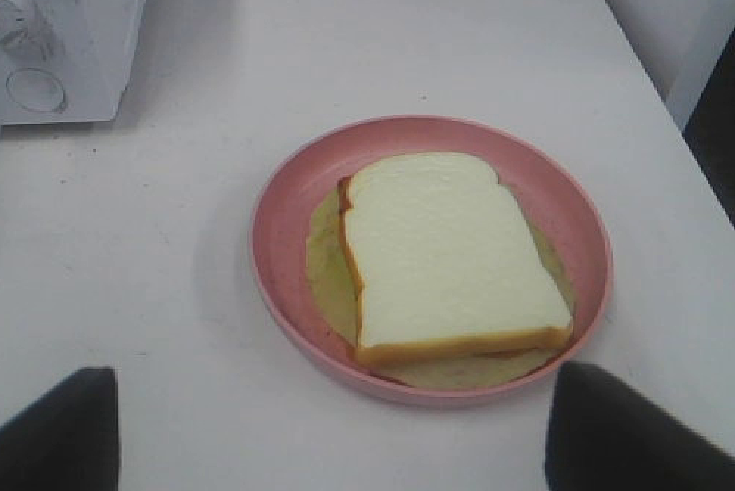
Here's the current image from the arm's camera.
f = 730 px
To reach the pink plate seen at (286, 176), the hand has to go left.
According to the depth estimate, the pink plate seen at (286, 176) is 0.46 m from the camera.
